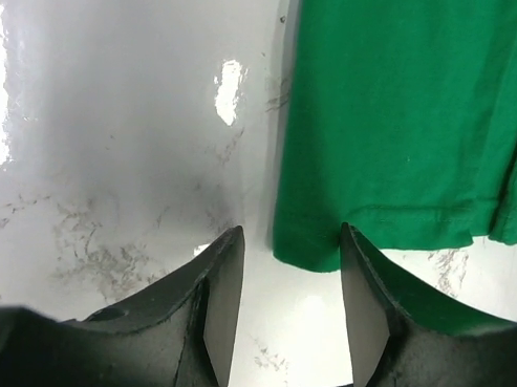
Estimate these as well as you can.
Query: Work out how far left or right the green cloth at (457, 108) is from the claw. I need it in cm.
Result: right: 7.0
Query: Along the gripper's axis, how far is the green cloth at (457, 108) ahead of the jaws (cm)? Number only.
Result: 5.4
